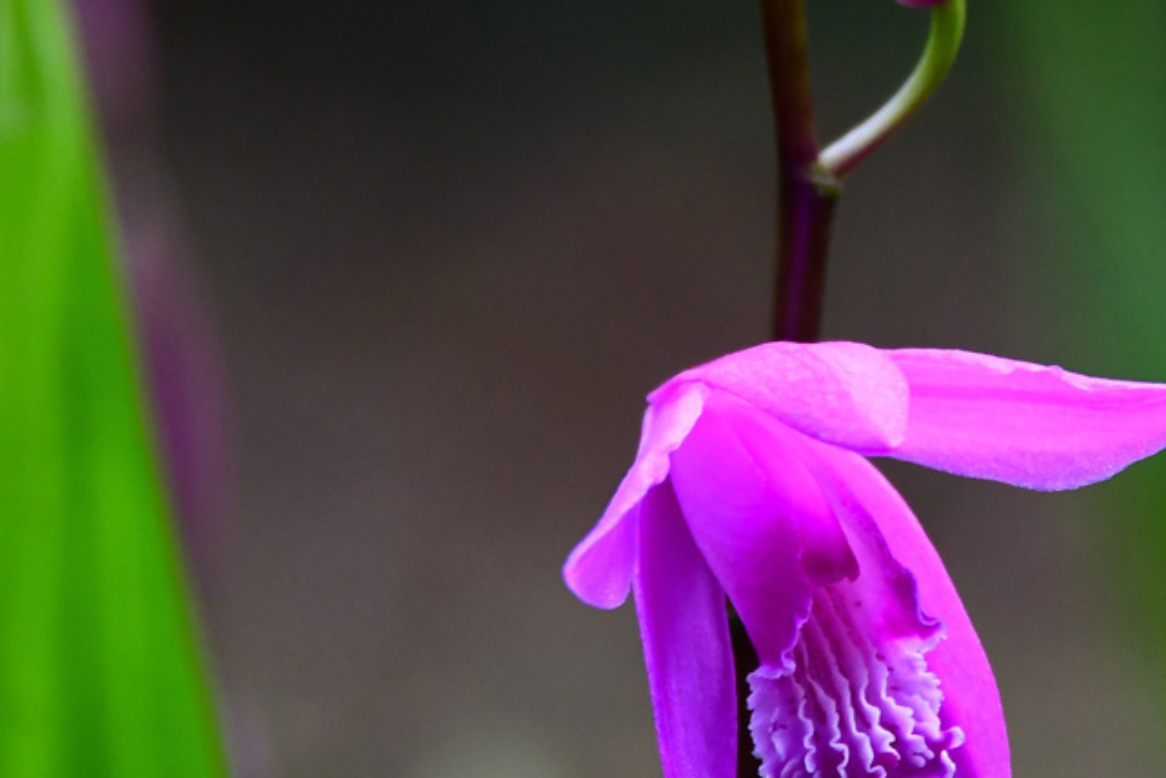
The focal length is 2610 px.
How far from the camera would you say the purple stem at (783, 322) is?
15.8 cm
